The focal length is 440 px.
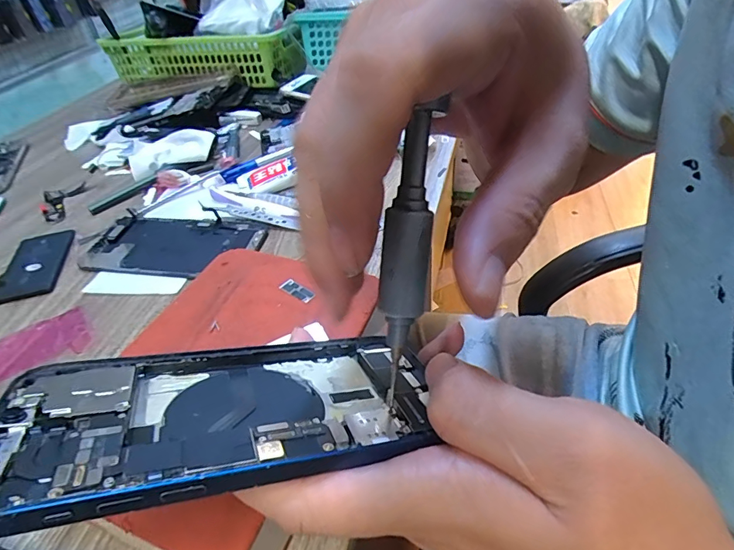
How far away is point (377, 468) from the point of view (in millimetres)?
135

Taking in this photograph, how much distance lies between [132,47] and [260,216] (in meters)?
0.483

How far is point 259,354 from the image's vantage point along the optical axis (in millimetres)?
186

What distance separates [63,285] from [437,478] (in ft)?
1.106

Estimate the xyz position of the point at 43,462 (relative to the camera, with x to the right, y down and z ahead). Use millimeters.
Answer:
(-90, 52, 123)

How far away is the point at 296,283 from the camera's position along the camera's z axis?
0.856 ft

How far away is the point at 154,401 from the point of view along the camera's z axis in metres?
0.155

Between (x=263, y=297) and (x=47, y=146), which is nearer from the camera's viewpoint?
(x=263, y=297)

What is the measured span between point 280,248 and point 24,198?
31.4cm

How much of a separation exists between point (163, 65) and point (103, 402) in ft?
2.195

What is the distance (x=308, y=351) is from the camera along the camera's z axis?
0.636 ft

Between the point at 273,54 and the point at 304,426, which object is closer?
the point at 304,426

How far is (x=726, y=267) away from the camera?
0.801ft

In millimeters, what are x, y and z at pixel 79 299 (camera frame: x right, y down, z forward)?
(-214, 18, 331)

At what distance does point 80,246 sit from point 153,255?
0.268 ft

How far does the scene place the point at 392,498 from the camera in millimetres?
130

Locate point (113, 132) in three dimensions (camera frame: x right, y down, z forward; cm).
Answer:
(-30.7, -17.3, 53.8)

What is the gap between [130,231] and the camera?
382 millimetres

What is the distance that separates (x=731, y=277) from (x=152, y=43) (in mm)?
729

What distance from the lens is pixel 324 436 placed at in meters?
0.141

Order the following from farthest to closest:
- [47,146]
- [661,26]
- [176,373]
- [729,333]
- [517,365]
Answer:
1. [47,146]
2. [517,365]
3. [661,26]
4. [729,333]
5. [176,373]

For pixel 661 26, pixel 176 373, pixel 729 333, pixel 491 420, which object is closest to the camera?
pixel 491 420
